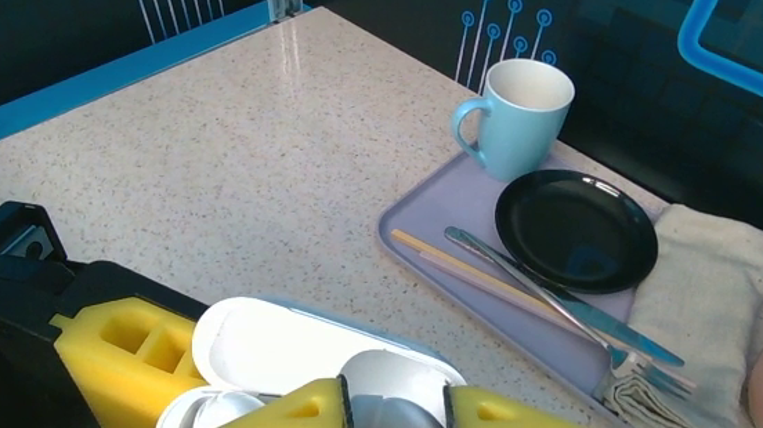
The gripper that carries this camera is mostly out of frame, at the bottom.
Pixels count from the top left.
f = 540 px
Input: If the gripper were to line up with the grey napkin seen at (708, 292), would it shift left or right?
Output: Right
Input: how much further does the gripper need to advance to be level with the fork seen at (588, 330)
Report lengths in millimeters.
Output: 275 mm
Input: how far ahead along the gripper direction is the grey napkin seen at (708, 292)
Report lengths in millimeters.
Output: 311 mm
